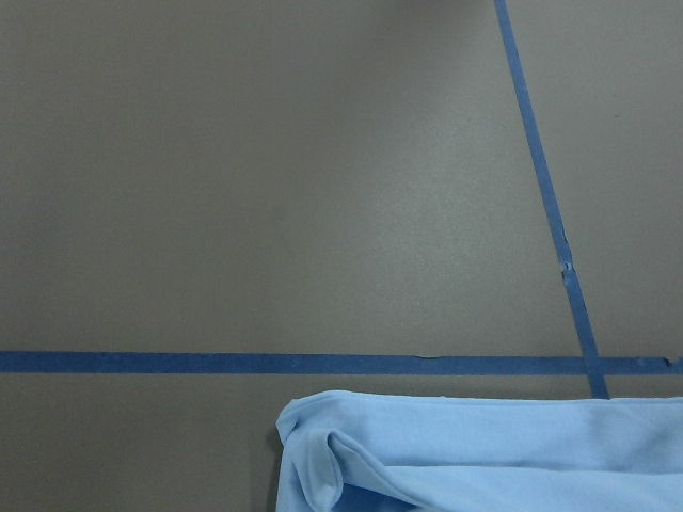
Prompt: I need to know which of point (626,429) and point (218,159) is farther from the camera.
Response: point (218,159)

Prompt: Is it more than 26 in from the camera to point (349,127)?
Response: No

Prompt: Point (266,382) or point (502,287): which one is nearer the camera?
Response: point (266,382)

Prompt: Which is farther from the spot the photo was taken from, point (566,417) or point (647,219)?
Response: point (647,219)

